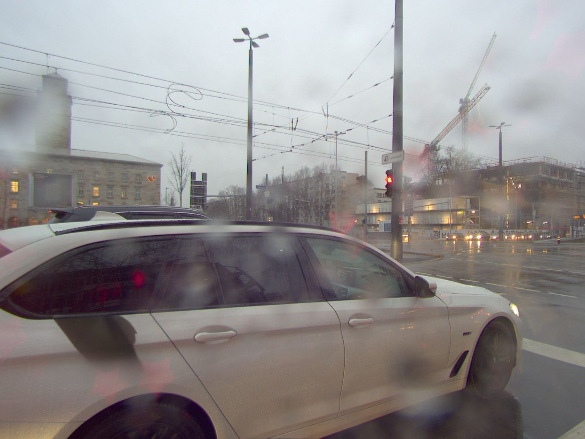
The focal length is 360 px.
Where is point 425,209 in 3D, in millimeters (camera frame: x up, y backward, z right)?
(2194, -80464, 29395)

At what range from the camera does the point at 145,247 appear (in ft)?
6.40

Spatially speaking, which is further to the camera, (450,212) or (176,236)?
(450,212)

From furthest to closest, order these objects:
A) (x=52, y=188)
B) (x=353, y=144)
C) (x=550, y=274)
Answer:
(x=52, y=188)
(x=353, y=144)
(x=550, y=274)

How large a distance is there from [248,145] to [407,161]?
1141 cm

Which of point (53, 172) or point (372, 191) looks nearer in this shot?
point (372, 191)

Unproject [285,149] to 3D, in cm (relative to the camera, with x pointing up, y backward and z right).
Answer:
(430, -2317, -46)

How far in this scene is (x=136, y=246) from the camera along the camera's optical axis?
1.96m

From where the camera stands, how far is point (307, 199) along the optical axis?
5300cm

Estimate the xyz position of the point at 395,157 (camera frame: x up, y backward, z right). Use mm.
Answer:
(2410, -14622, 4143)

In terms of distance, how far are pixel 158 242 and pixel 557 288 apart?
9.16 metres

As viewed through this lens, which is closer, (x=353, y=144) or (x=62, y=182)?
(x=353, y=144)

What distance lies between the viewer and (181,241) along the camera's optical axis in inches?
81.6

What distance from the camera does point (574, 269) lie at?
38.2 ft

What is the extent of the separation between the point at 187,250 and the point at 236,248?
32 cm

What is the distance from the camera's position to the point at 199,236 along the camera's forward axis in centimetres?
211

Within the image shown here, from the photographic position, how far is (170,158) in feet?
72.5

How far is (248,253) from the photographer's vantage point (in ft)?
7.70

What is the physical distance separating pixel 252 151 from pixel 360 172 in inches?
356

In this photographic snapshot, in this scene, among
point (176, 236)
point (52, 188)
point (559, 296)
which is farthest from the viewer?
point (52, 188)

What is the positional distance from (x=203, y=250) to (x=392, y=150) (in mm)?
13759

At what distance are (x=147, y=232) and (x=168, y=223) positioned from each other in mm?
163

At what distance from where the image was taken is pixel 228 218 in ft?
8.33
